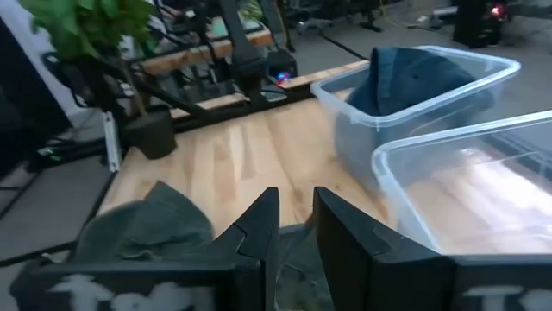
**Please tell me the depth of the spot at pixel (442, 128) as seen from the camera. In cm, please. Digits only.**
40.4

**Tell me by how much the spot at pixel (450, 28) is farther from the camera than the spot at pixel (185, 246). In cm, please. Digits only.**
332.9

**depth of the spot at pixel (123, 25)
In cm, please. Digits only.**
49.8

**Is the spot at pixel (436, 31) more distant from the camera than 900 centimeters?**
no

**Distance of the spot at pixel (57, 191) from the lens in cm? Digits only.**
235.8

**Need depth of the spot at pixel (392, 159) from the camera. In cm, please. Digits only.**
29.5

**How long would a straight line from the spot at pixel (123, 25) to the spot at pixel (185, 246) be in cm? Digits only.**
40.0

